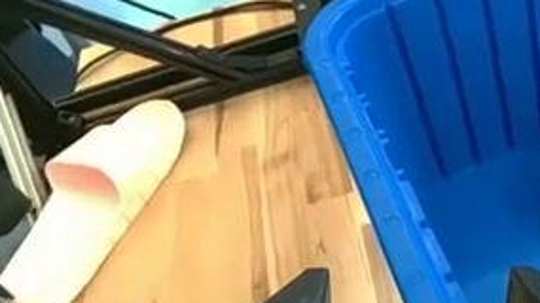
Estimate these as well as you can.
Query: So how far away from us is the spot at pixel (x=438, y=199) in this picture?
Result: 0.498 m
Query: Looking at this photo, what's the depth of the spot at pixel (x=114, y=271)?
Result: 0.598 m
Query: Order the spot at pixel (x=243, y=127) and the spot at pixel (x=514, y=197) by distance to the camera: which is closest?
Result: the spot at pixel (x=514, y=197)
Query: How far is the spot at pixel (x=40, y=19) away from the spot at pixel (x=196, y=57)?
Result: 0.149 m
